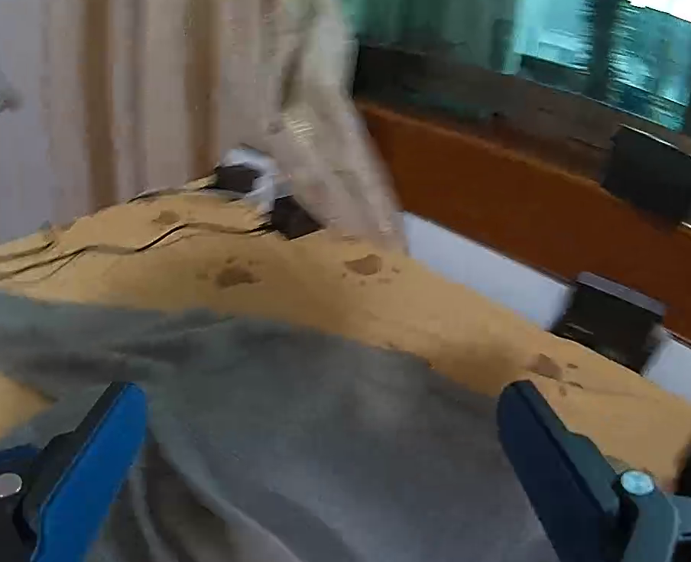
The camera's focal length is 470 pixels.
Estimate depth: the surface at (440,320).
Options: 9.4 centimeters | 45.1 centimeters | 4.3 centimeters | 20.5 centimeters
45.1 centimeters
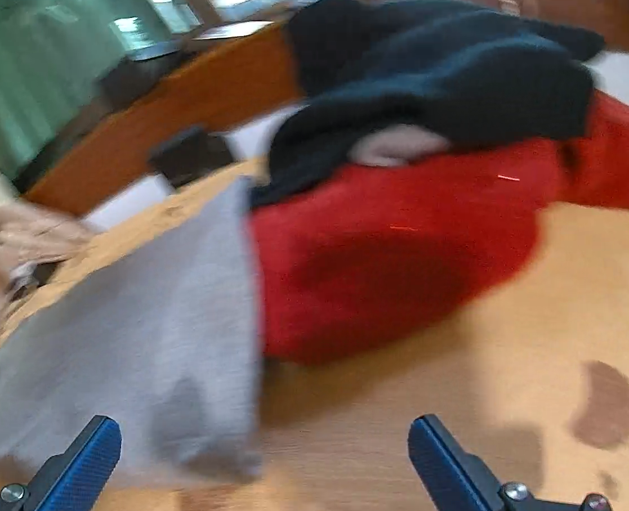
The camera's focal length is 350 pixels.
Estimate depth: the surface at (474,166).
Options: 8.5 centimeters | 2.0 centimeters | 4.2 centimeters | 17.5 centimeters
17.5 centimeters
